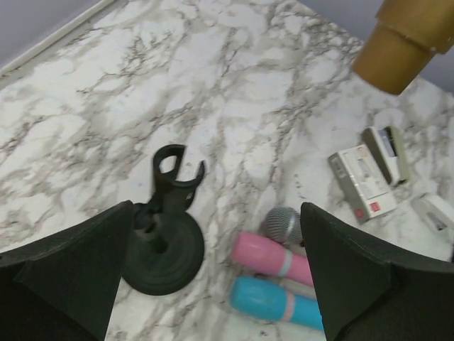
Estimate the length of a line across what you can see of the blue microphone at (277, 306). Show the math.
Actual size ≈ 3.7 cm
Edge pixels: (275, 320), (281, 287)
Size in the image = √((281 - 275)² + (320 - 287)²) = 34 px
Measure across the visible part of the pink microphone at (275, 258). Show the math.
Actual size ≈ 3.7 cm
Edge pixels: (270, 274), (281, 245)
Size in the image = √((281 - 270)² + (274 - 245)²) = 31 px
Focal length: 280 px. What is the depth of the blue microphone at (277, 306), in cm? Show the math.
Distance from the camera = focal length × actual size / size in the image = 280 × 3.7 / 34 = 30.5 cm
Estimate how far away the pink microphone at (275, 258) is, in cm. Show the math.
Distance from the camera = focal length × actual size / size in the image = 280 × 3.7 / 31 = 33.4 cm
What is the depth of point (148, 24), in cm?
50.0
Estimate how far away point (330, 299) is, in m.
0.107
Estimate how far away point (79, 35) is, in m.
0.464
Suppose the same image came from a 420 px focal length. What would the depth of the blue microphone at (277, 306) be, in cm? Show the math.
Distance from the camera = focal length × actual size / size in the image = 420 × 3.7 / 34 = 45.7 cm
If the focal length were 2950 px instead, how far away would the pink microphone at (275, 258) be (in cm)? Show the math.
Distance from the camera = focal length × actual size / size in the image = 2950 × 3.7 / 31 = 352.1 cm
